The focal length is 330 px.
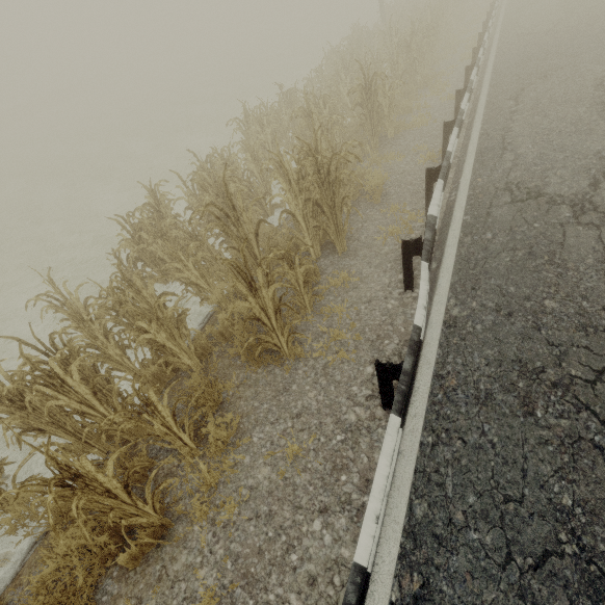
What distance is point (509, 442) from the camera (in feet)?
9.96

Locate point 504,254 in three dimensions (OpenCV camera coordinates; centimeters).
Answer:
(287, -69, 470)

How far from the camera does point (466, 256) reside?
4913mm

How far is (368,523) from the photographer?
223 centimetres

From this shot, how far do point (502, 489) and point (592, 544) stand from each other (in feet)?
1.95

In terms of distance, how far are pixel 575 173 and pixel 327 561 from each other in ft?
22.1

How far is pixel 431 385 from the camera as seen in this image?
366 cm

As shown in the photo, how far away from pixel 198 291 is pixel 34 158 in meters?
28.3

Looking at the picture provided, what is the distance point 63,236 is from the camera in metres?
12.0

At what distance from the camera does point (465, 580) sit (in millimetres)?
2495

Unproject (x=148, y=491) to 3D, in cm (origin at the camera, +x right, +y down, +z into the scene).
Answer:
(-146, 179, 320)

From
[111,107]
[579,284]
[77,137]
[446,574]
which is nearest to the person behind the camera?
[446,574]

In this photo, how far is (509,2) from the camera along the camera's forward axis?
17.7 metres

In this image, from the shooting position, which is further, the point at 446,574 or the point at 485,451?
the point at 485,451

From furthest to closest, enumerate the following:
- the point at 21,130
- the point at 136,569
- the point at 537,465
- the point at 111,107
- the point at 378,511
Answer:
the point at 21,130 → the point at 111,107 → the point at 136,569 → the point at 537,465 → the point at 378,511

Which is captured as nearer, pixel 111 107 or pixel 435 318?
pixel 435 318

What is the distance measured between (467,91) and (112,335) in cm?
880

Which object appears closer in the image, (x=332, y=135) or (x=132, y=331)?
(x=132, y=331)

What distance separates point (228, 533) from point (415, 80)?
47.1 feet

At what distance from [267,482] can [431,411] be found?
1.88m
